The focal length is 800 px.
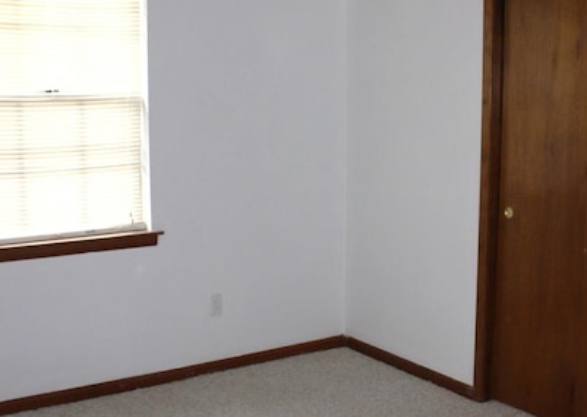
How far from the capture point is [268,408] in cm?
379

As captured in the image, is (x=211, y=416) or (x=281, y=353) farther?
(x=281, y=353)

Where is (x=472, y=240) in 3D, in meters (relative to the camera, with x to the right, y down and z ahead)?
(0.86, 0.15, 3.88)

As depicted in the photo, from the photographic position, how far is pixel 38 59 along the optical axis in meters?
3.64

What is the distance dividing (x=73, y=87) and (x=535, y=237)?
224cm

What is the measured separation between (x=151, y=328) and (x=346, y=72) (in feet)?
5.81

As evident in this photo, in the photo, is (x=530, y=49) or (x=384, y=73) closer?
(x=530, y=49)

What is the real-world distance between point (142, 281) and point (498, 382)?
1799 millimetres

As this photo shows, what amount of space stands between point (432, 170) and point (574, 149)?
2.58 feet

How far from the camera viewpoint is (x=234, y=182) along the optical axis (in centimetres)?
422

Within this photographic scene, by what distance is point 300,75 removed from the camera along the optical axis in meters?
4.37

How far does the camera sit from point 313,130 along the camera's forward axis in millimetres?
4467

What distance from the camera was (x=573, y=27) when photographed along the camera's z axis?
3416mm

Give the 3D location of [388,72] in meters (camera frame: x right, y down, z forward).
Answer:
(0.50, -0.72, 4.25)

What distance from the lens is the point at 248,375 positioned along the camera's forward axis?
4.22 m

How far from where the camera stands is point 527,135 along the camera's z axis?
3.64m

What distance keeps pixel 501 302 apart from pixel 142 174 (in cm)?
185

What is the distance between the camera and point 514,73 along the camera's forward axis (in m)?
3.67

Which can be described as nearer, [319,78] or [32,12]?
[32,12]

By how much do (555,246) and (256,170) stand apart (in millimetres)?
1573

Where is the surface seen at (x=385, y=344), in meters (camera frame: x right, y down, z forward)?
(0.51, 0.75, 4.44)
